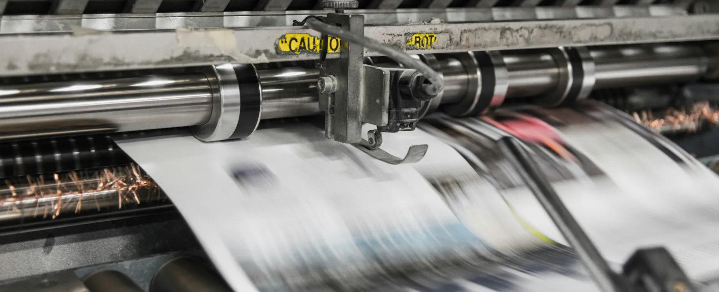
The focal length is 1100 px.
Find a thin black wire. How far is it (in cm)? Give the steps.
Location: (323, 37)
Edge pixels: (307, 16), (323, 63)
Size in pixels = √((323 - 307)² + (63 - 16)²) = 50 px
True size ≈ 4.9 cm
Distance from the camera = focal length · true size / size in pixels = 1100 · 4.9 / 50 = 107.8 cm
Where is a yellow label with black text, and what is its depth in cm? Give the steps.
Location: (305, 44)
Edge pixels: (277, 43), (339, 45)
Size in pixels = √((339 - 277)² + (45 - 43)²) = 62 px
True size ≈ 6.2 cm
Distance from the camera = focal length · true size / size in pixels = 1100 · 6.2 / 62 = 110.0 cm
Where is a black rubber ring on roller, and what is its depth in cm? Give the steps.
Location: (248, 100)
Edge pixels: (246, 136), (249, 64)
Size in pixels = √((249 - 246)² + (136 - 64)²) = 72 px
True size ≈ 7.4 cm
Distance from the camera = focal length · true size / size in pixels = 1100 · 7.4 / 72 = 113.1 cm
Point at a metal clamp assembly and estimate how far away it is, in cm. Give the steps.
Location: (372, 90)
Edge pixels: (327, 16), (418, 160)
Size in pixels = √((418 - 327)² + (160 - 16)²) = 170 px
True size ≈ 16.7 cm
Distance from the camera = focal length · true size / size in pixels = 1100 · 16.7 / 170 = 108.1 cm
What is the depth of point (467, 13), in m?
1.28
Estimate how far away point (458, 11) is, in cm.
127.6
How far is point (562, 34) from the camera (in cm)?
123.9
